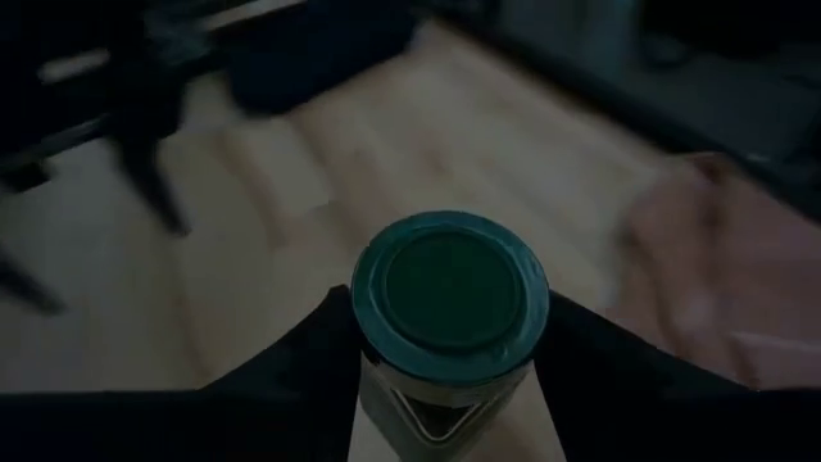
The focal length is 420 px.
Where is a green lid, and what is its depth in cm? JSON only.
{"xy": [449, 284], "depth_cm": 9.3}
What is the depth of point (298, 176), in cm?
37.7
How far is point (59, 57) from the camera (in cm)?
21.9
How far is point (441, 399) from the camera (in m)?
0.09
